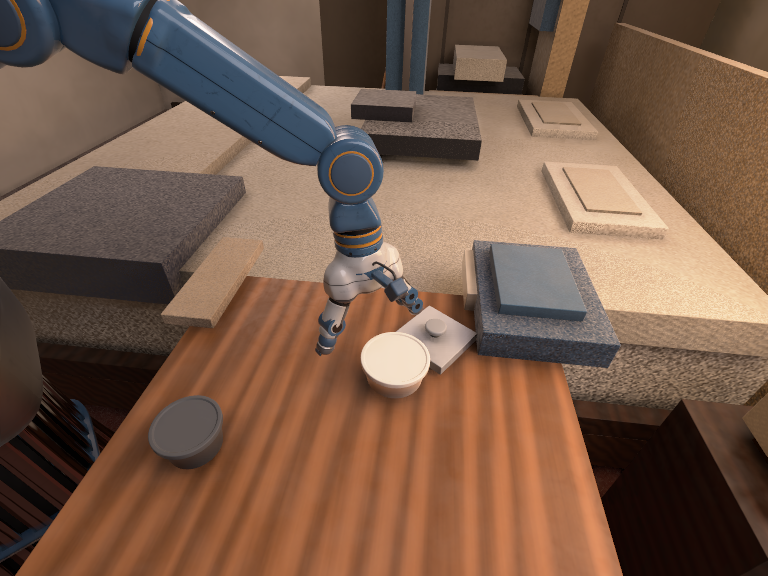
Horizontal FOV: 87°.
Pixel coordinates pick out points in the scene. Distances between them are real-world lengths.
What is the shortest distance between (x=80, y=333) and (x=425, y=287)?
1.15m

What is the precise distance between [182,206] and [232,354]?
2.298 feet

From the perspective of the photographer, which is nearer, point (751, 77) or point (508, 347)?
point (508, 347)

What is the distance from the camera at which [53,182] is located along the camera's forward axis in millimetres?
1348

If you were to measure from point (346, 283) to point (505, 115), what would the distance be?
6.868 ft

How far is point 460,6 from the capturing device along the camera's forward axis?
8.765ft

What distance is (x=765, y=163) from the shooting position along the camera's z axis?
1.23 m

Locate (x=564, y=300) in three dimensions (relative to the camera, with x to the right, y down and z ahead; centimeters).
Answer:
(32.6, 2.3, 72.7)

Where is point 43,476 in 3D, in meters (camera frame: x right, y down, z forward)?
(-0.605, 0.335, 0.716)

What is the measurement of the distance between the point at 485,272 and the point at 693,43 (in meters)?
3.02

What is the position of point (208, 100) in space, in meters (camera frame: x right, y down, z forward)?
(-0.158, -0.168, 0.362)

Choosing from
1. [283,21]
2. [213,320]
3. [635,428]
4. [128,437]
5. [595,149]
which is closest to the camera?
[128,437]

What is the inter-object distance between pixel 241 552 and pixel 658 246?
130.7 centimetres

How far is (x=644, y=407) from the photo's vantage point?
1.19 metres

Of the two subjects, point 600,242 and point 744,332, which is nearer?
point 744,332

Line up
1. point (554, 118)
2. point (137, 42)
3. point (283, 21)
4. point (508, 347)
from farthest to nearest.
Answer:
point (283, 21), point (554, 118), point (508, 347), point (137, 42)

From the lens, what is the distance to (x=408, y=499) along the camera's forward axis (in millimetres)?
535

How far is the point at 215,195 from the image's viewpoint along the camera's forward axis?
4.189 feet

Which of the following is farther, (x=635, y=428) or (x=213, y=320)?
(x=635, y=428)

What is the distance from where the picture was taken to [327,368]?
0.70 metres

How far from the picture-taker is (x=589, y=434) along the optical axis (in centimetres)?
120.8

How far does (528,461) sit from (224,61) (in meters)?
0.61

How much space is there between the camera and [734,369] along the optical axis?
1083 millimetres
